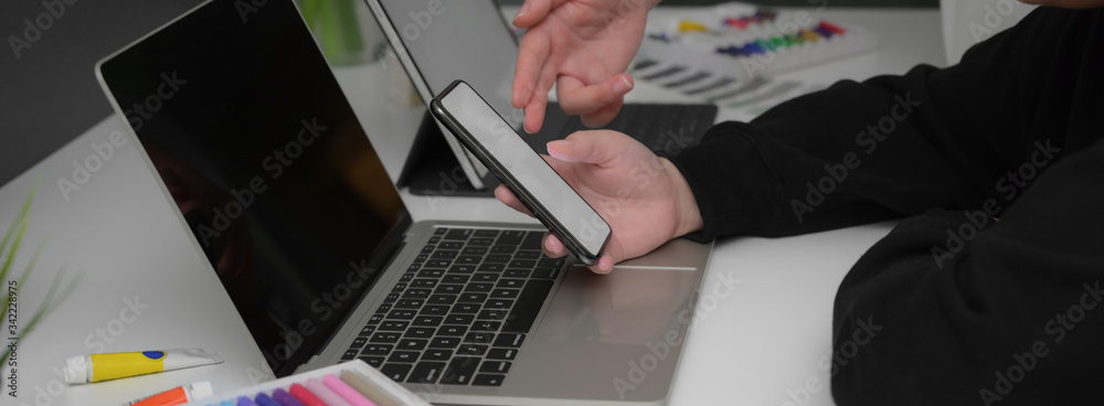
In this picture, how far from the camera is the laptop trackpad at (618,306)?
Around 130.1 cm
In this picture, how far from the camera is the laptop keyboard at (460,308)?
Around 131.0 cm
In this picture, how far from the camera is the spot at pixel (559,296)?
Around 133.2 cm
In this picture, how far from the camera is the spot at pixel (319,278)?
Around 131.3 cm
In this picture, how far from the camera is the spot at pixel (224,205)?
Around 124.4 cm
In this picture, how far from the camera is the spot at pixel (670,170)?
Around 144.8 cm
